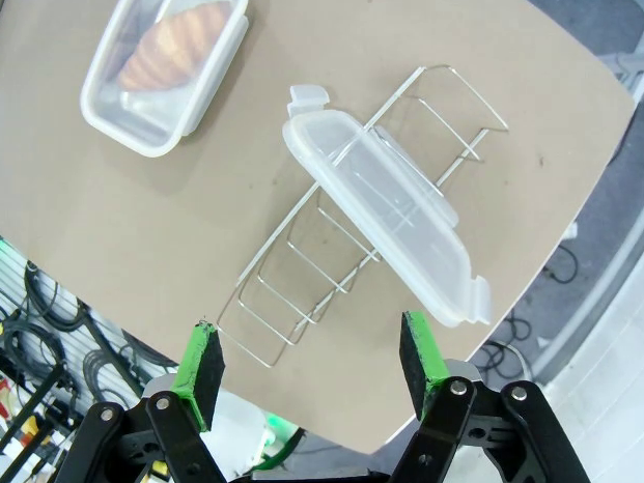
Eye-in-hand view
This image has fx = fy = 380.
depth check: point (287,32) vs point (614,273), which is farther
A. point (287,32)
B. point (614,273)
B. point (614,273)
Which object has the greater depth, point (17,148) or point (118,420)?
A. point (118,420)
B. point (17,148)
B. point (17,148)
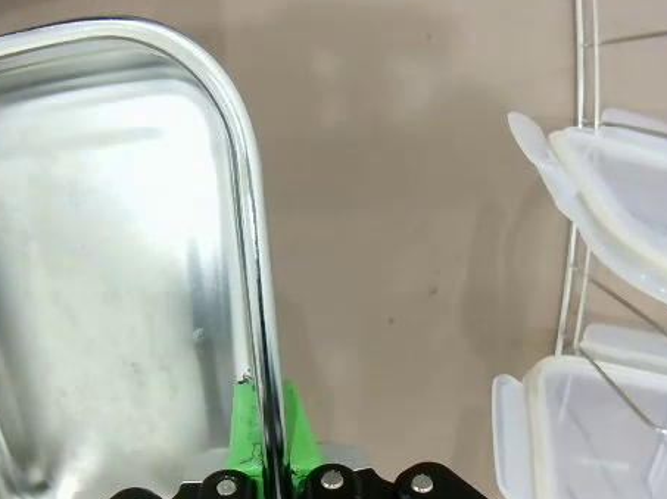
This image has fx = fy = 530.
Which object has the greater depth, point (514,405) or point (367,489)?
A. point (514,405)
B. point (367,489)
A. point (514,405)
